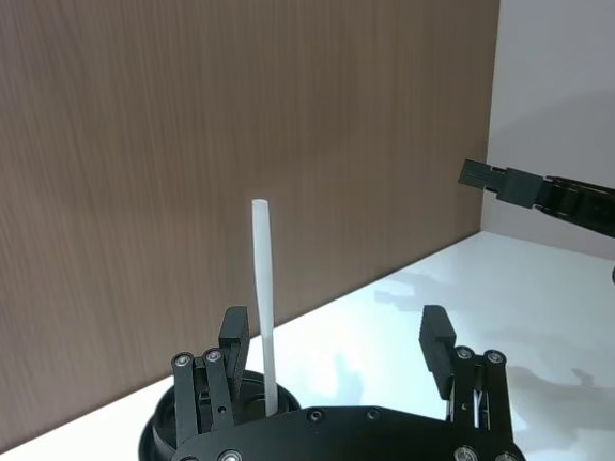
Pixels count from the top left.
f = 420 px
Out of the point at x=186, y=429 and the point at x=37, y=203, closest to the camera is the point at x=186, y=429.
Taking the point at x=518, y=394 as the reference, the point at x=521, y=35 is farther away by 27.8 cm.
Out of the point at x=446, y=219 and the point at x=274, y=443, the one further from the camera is the point at x=446, y=219.
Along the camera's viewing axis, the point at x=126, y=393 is 40.5 cm out.
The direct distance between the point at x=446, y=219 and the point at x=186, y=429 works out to 65.2 cm.
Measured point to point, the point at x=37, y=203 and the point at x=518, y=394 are 44.7 cm apart.
